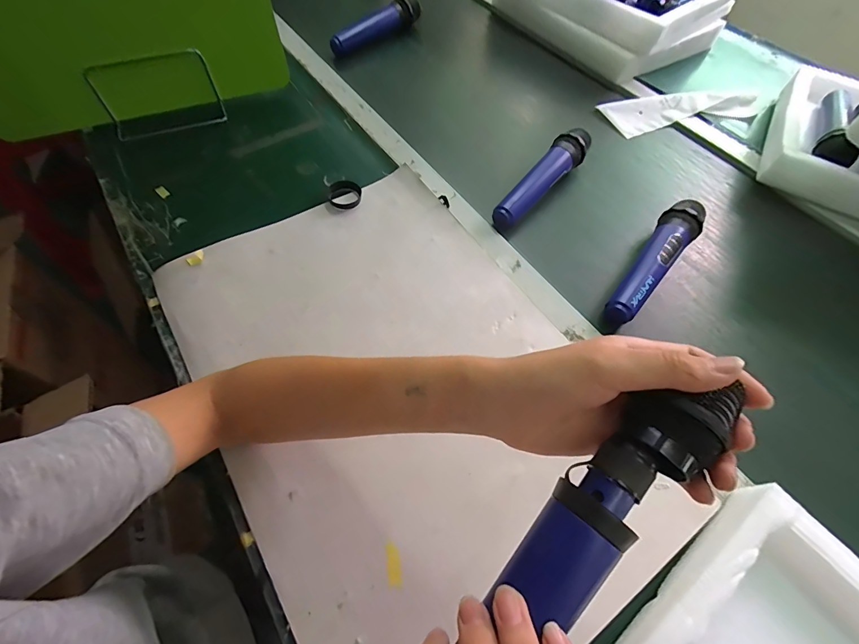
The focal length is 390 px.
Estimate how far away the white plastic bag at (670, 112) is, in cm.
64.8
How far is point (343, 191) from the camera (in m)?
0.51
